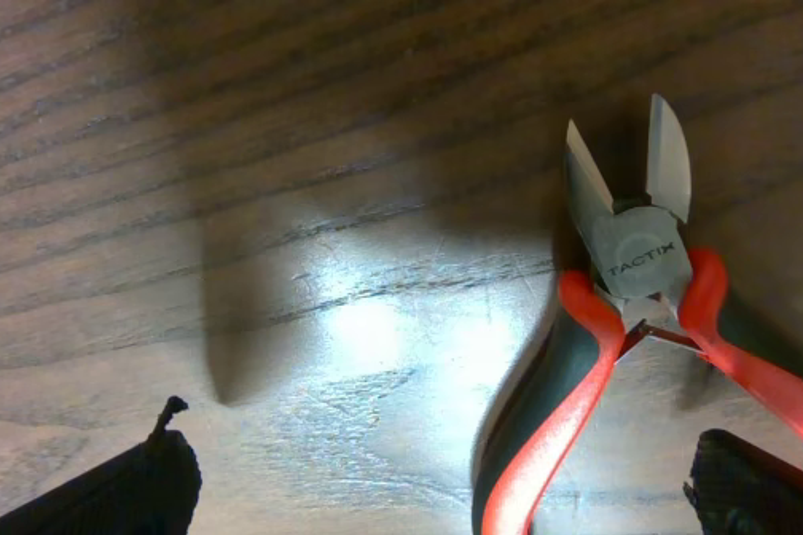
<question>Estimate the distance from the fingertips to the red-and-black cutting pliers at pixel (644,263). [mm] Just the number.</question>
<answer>52</answer>
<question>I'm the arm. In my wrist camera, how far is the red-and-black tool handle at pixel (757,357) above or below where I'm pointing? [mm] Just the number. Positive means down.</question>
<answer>-26</answer>
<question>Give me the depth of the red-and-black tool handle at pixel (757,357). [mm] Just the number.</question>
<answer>84</answer>
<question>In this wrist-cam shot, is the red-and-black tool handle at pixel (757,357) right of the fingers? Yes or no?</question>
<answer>yes</answer>
